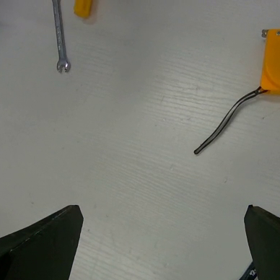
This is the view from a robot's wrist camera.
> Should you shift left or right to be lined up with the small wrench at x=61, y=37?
left
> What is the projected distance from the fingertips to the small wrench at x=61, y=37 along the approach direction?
25.6 centimetres
